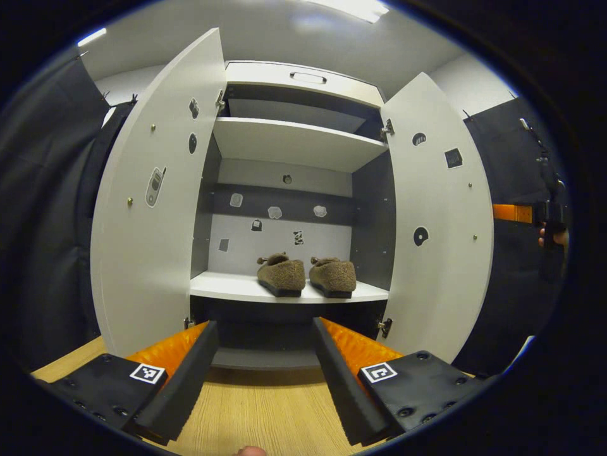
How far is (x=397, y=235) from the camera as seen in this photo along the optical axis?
1.615 feet

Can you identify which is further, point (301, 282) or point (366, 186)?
point (366, 186)

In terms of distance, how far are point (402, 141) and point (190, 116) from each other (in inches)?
19.76

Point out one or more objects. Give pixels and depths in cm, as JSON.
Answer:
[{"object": "shoe cabinet", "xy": [296, 88], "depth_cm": 47.7}]

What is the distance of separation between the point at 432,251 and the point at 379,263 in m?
0.222

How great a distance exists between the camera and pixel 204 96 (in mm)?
293

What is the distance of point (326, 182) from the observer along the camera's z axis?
2.448ft

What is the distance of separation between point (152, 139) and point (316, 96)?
0.538 metres

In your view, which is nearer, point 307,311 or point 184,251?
point 184,251

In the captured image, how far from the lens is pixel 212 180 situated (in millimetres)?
564

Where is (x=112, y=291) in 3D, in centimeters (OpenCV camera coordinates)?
(-17.1, 6.8, 11.5)

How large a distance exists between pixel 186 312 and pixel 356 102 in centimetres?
80.3

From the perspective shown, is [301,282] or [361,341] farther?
[301,282]

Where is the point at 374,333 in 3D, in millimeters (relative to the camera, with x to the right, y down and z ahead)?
(222, 336, 489)

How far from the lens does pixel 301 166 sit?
0.720 meters

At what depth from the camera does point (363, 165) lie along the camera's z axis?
2.266 feet

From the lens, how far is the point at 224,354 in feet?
1.314

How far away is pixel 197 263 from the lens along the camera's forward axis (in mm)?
493
